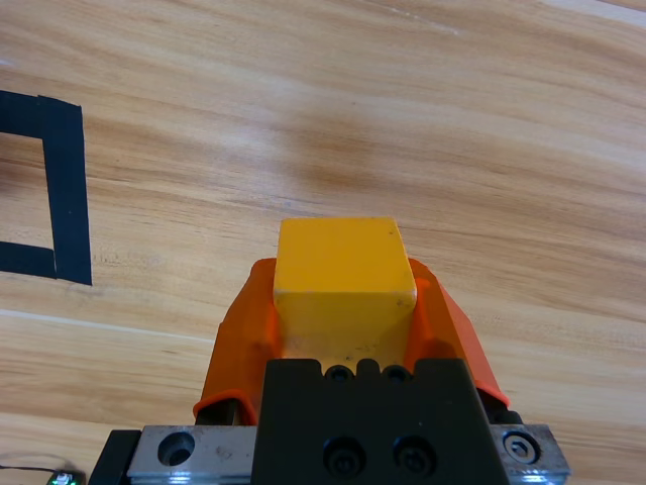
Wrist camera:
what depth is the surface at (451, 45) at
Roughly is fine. 18 centimeters
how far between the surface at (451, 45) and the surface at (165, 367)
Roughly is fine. 25 centimeters
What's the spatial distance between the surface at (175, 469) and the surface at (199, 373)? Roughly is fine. 20 centimeters
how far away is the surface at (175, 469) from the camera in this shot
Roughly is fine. 8 centimeters
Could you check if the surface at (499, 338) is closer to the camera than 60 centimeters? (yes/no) Yes
